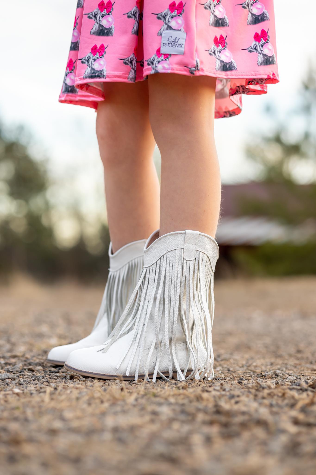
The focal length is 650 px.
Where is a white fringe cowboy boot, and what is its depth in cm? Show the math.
Pixel: (163, 316)
Edges: (123, 379), (210, 236)
Apparent span = sqrt((210 - 123)^2 + (379 - 236)^2) = 167 px
Actual span ≈ 25.3 cm
Depth = focal length * actual span / apparent span = 650 * 25.3 / 167 = 98.5 cm
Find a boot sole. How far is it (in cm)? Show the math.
Pixel: (113, 376)
Edges: (66, 368), (176, 378)
Apparent span = sqrt((176 - 66)^2 + (378 - 368)^2) = 110 px
Actual span ≈ 16.8 cm
Depth = focal length * actual span / apparent span = 650 * 16.8 / 110 = 99.3 cm
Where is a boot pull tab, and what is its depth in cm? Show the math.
Pixel: (190, 245)
Edges: (188, 260), (192, 231)
Apparent span = sqrt((192 - 188)^2 + (260 - 231)^2) = 29 px
Actual span ≈ 4.5 cm
Depth = focal length * actual span / apparent span = 650 * 4.5 / 29 = 100.9 cm
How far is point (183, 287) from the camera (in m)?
0.991
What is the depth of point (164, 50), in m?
0.962
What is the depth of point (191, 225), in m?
1.000
